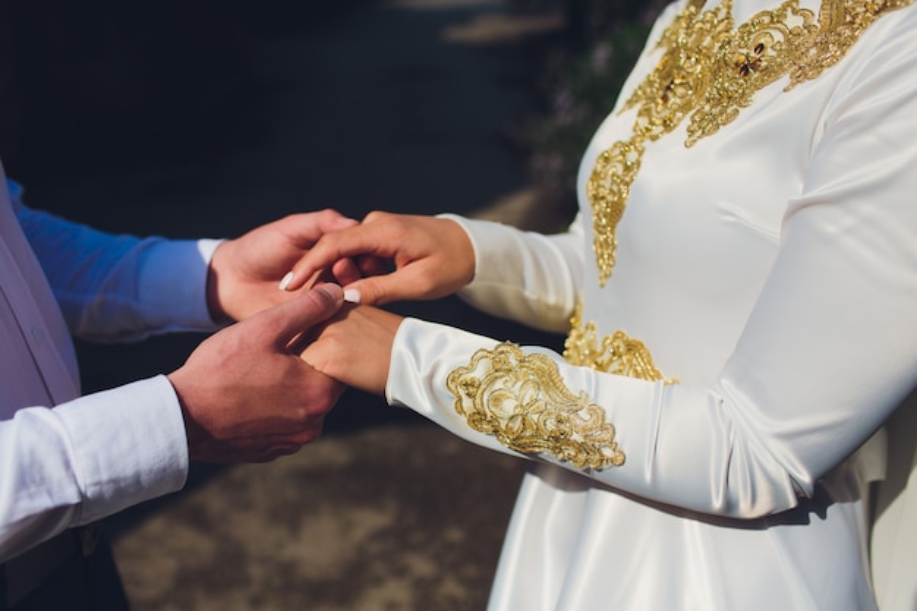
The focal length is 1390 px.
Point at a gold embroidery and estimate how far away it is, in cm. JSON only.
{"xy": [532, 408], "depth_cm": 111.3}
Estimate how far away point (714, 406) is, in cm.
107.7
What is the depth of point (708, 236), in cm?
112.3
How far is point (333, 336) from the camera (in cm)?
121.8
